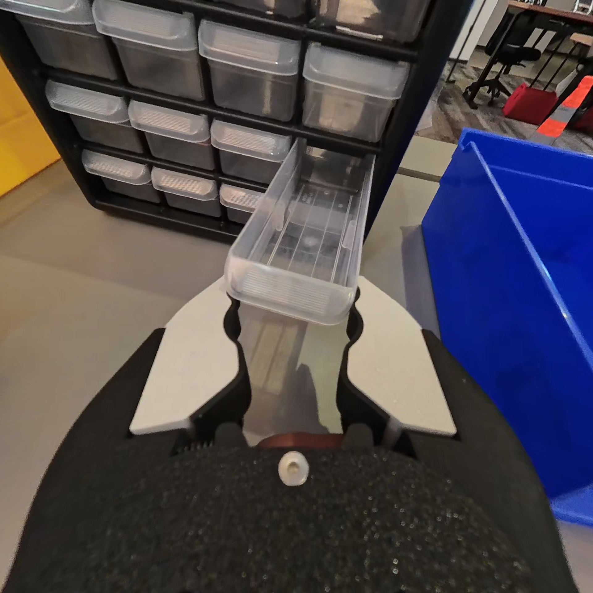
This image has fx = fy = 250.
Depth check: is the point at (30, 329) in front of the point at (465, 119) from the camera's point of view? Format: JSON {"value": true}
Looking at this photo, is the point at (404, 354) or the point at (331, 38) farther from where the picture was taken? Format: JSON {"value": "point at (331, 38)"}
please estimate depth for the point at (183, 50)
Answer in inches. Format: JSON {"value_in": 5.5}
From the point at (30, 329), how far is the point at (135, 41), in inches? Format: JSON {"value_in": 7.7}
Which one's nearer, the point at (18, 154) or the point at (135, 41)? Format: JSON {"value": "point at (135, 41)"}
